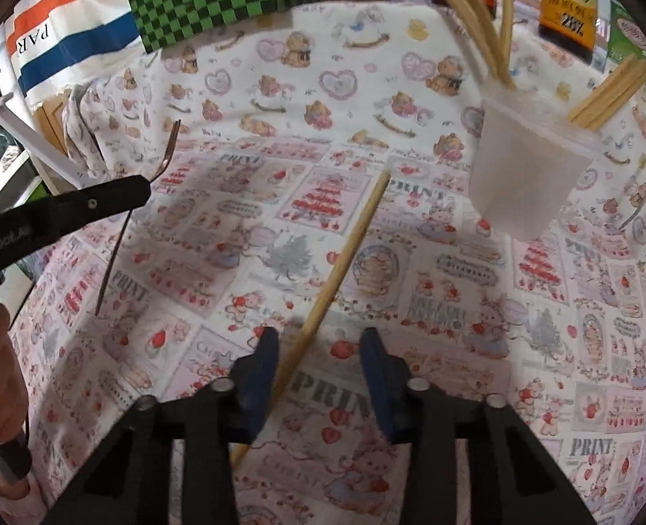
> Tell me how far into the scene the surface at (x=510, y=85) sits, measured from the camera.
That's 10.0 cm.
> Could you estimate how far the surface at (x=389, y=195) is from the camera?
Maybe 19.8 cm.
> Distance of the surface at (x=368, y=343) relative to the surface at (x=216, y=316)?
I'd say 9.2 cm.
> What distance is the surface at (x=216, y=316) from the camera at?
I'd estimate 14.7 cm.
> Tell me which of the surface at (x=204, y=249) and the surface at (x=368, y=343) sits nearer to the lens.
The surface at (x=368, y=343) is nearer the lens.
